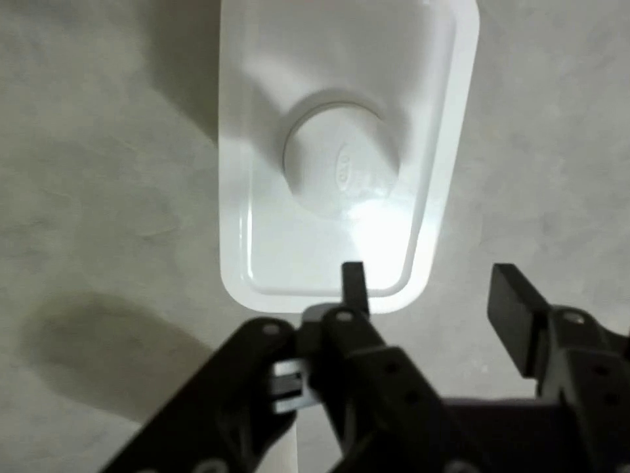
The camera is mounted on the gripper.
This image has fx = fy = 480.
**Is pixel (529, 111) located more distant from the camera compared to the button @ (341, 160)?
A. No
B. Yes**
B

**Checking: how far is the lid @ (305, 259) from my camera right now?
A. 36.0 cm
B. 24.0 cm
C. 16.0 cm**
B

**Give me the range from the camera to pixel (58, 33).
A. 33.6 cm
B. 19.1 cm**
A

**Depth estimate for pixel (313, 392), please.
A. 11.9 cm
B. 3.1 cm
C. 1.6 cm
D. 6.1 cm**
A

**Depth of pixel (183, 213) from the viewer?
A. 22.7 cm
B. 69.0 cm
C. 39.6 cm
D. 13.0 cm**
C

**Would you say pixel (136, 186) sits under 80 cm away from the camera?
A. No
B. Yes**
B

